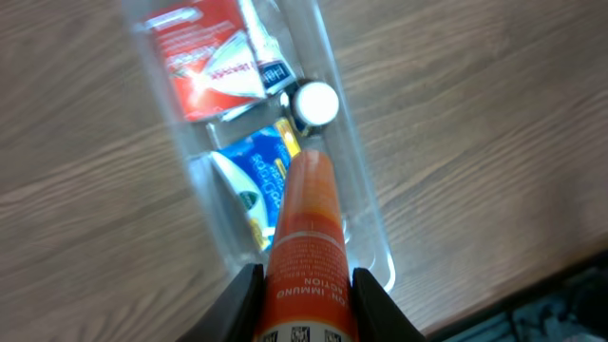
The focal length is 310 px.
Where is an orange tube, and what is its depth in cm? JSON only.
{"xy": [307, 313], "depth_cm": 7.1}
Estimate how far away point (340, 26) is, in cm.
32.2
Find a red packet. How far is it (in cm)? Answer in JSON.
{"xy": [197, 28], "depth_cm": 23.9}
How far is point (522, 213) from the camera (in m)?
0.38
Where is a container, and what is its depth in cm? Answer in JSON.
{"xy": [290, 17], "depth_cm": 31.6}
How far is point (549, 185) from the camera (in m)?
0.38
